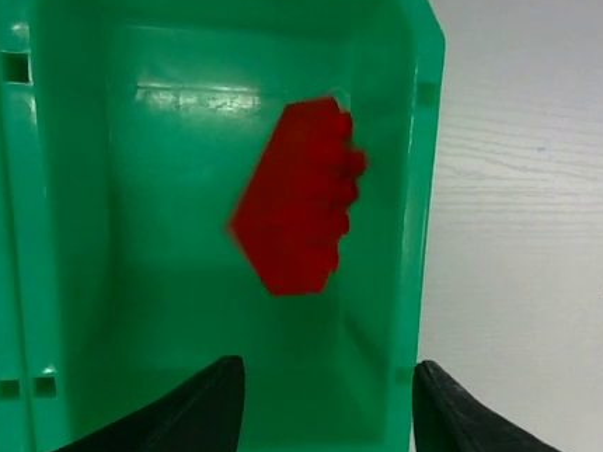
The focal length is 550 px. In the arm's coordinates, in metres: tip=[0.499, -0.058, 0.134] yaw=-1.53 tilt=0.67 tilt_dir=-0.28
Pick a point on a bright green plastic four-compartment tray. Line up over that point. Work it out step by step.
Bright green plastic four-compartment tray: at (121, 89)
Spot straight below the gripper: (278, 289)
Error right in the image ≈ -0.060 m
Error up in the image ≈ 0.083 m
Image right, in the arm's axes = (cos(yaw), sin(yaw)) = (cos(-1.53), sin(-1.53)) = (0.041, -0.999)
Image up, in the arm's axes = (-sin(yaw), cos(yaw)) = (0.999, 0.041)
Move = error right × image right + error up × image up = -0.060 × (0.041, -0.999) + 0.083 × (0.999, 0.041) = (0.080, 0.063) m
Target = tip + move = (0.499, -0.058) + (0.080, 0.063) = (0.579, 0.005) m
Distance to move = √(0.080² + 0.063²) = 0.102 m
Lined up before moving (within 0.02 m)? 0.102 ≥ 0.02, so no
